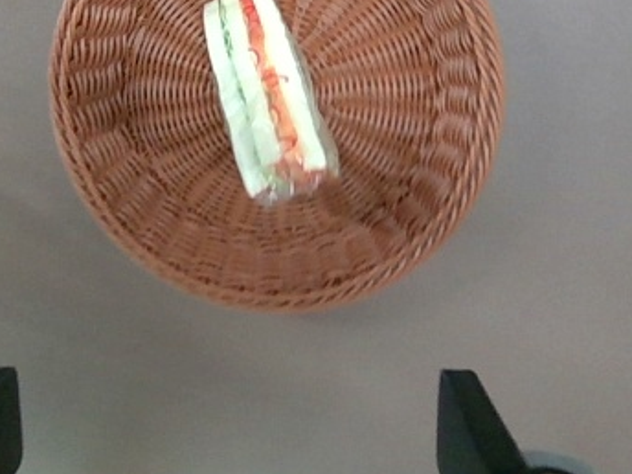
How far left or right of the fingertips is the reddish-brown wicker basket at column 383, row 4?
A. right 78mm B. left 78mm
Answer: A.
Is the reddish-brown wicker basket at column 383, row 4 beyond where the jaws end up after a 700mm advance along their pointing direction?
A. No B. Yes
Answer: A.
